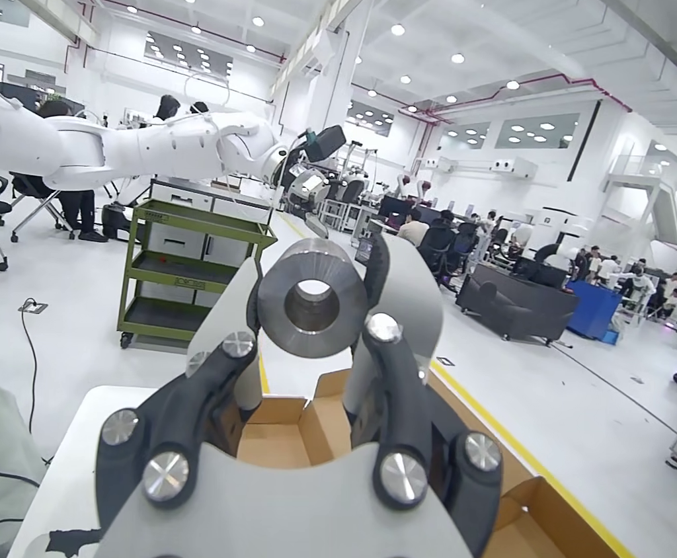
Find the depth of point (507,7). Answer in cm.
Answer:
352.1
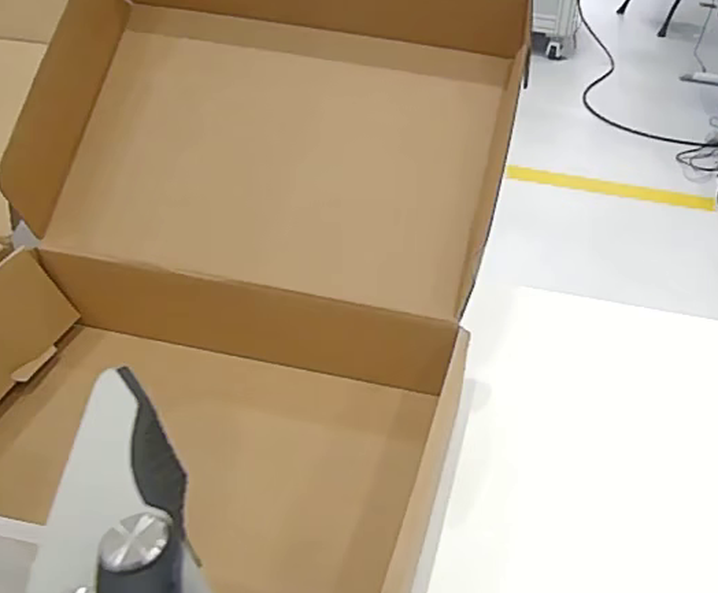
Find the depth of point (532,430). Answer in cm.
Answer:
44.1
